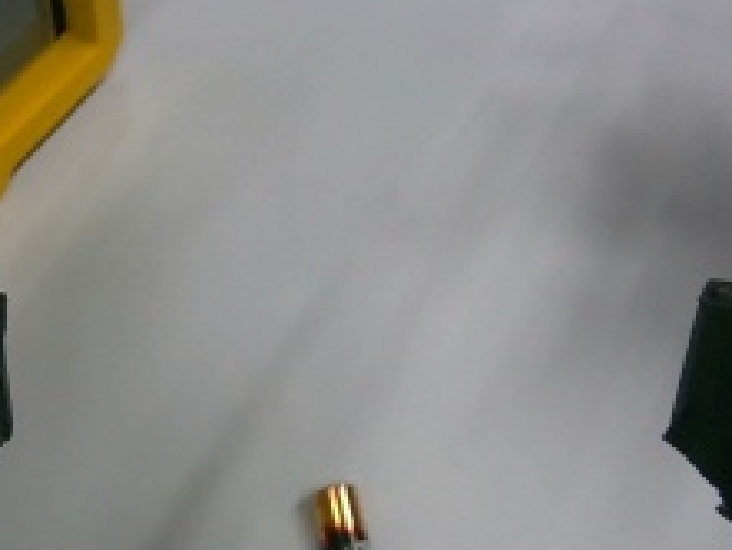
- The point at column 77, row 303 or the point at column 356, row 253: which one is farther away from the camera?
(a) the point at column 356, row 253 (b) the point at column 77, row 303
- a
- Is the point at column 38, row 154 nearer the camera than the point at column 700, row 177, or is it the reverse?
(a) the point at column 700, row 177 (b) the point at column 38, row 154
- b
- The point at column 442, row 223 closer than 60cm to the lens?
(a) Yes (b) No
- a
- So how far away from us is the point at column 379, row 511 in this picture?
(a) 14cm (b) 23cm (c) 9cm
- b
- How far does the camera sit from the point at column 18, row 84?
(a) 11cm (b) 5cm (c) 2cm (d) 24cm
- d
